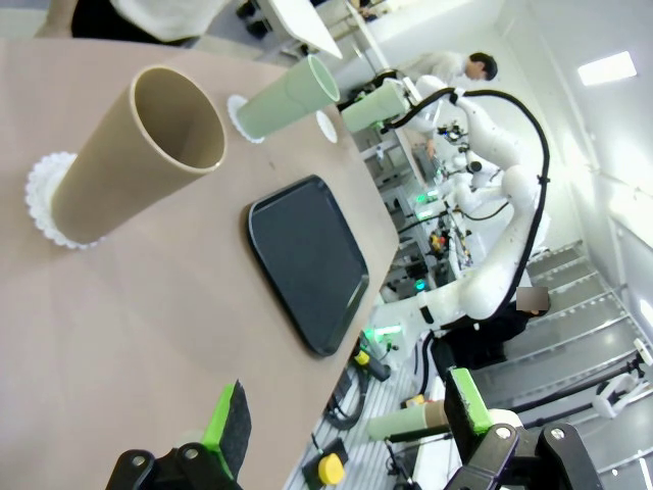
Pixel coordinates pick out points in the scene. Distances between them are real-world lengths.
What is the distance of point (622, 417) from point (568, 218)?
9.330 feet

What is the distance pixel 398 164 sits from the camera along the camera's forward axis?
2.89m

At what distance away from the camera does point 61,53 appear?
0.30m

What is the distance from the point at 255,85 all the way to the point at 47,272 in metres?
0.58

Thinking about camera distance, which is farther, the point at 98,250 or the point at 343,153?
the point at 343,153

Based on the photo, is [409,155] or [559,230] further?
[559,230]

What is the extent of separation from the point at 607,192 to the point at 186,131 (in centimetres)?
409.1

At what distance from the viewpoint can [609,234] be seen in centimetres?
326.2

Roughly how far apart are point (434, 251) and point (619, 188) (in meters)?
2.12

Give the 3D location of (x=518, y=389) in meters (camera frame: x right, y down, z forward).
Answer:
(2.020, 1.441, 3.346)

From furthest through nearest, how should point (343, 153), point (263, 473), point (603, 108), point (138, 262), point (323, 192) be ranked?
point (603, 108) → point (343, 153) → point (323, 192) → point (263, 473) → point (138, 262)

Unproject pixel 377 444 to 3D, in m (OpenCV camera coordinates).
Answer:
(0.135, 0.508, 0.885)

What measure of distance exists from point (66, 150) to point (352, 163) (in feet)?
2.75

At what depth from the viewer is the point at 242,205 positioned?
0.53 meters

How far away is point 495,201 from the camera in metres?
2.29

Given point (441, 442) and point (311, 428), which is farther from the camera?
point (441, 442)

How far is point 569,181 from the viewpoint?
3954mm

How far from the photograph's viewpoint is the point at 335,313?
2.127 ft

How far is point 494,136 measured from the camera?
94.7 cm

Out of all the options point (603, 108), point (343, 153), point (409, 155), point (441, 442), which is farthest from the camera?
point (603, 108)

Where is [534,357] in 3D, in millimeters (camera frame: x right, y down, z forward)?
(2292, 1167, 3534)

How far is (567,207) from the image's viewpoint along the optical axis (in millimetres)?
4223

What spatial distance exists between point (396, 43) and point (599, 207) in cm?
288.5
